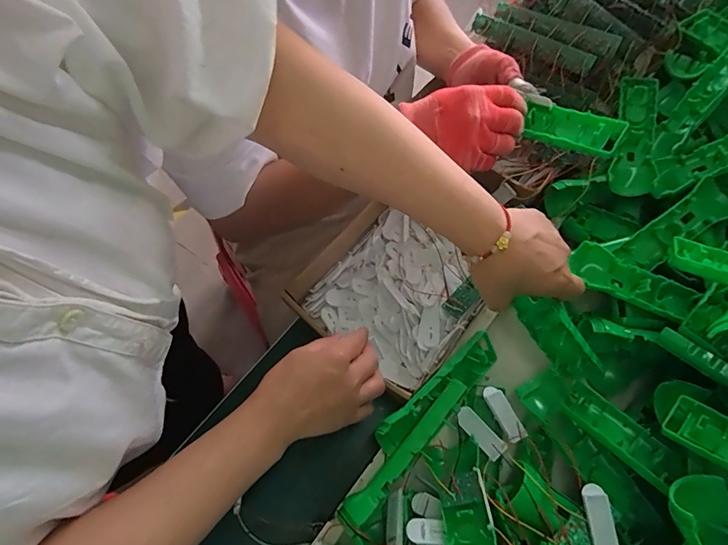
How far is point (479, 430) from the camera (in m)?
0.43
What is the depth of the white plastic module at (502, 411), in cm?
44.4
